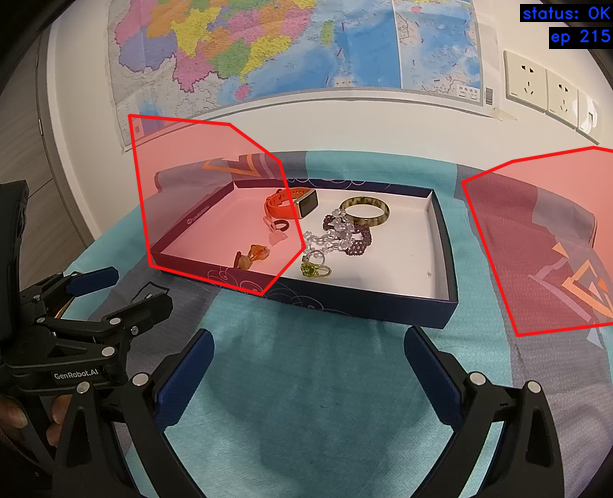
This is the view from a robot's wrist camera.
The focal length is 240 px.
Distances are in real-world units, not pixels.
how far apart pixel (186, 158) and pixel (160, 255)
0.386 m
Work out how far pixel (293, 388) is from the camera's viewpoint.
0.136 m
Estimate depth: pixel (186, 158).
0.473 m
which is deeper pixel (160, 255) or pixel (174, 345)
pixel (160, 255)
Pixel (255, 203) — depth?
0.332 m
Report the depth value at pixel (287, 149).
0.393 m
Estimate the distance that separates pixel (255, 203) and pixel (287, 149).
0.141 m
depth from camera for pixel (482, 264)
0.189 m
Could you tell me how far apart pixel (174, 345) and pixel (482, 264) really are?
0.297 m
